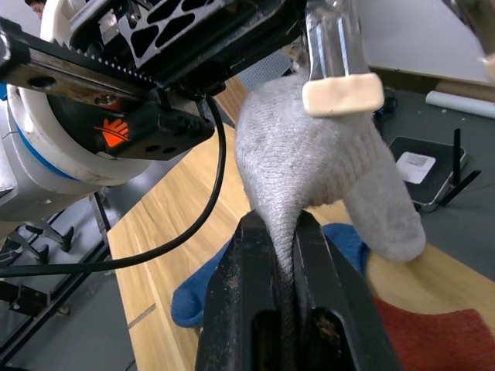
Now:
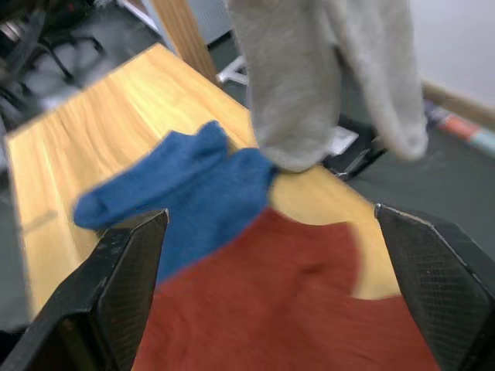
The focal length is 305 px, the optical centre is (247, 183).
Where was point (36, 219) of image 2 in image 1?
[138, 313]
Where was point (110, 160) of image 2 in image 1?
[196, 247]
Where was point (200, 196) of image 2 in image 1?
hidden
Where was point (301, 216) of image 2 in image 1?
[408, 303]
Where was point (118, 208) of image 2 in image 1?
hidden
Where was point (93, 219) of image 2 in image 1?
[189, 317]
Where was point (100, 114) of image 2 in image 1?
[179, 199]
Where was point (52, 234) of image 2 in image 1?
[153, 329]
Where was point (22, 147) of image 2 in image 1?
[118, 238]
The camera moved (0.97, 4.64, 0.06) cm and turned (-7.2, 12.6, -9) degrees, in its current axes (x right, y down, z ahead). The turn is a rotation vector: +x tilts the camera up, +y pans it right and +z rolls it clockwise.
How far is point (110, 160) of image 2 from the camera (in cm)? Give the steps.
Same point in image 1: (196, 247)
Lens distortion: small
Corrected for the turn = (196, 247) rotated by (7.2, -12.6, 9) degrees = (118, 196)
Parallax in y = 196 − 160 = 36 px
Pixels from centre = 196 − 183 = 13 px
Depth = (focal length × move down − pixels from centre × move ahead) / parallax = (305 × 4.64 − 13 × 0.06) / 36 = (1415.2 − 0.78) / 36 = 1414.42 / 36 = 39.3 cm
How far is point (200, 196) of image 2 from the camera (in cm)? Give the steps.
Same point in image 1: hidden, so can't triangulate
Depth ≈ 29.2 cm
